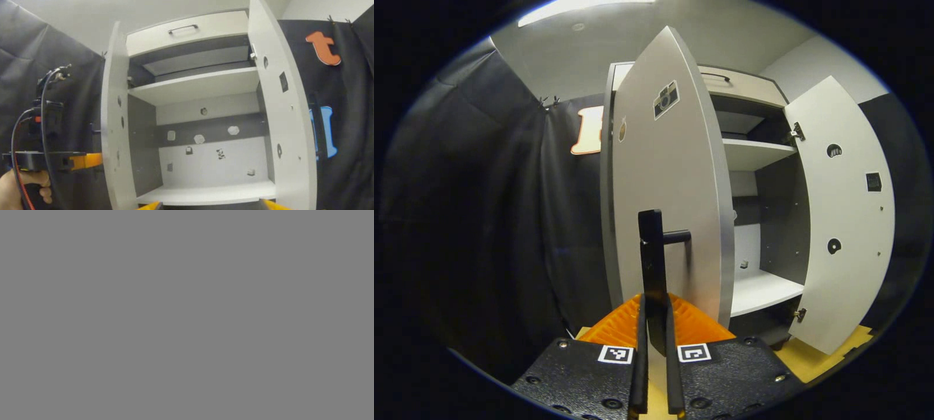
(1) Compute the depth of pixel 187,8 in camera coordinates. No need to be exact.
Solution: Approximately 212 centimeters
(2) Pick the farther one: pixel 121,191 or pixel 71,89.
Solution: Pixel 71,89
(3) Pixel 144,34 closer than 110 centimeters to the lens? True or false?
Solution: True
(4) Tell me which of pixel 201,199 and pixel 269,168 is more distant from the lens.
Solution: Pixel 269,168
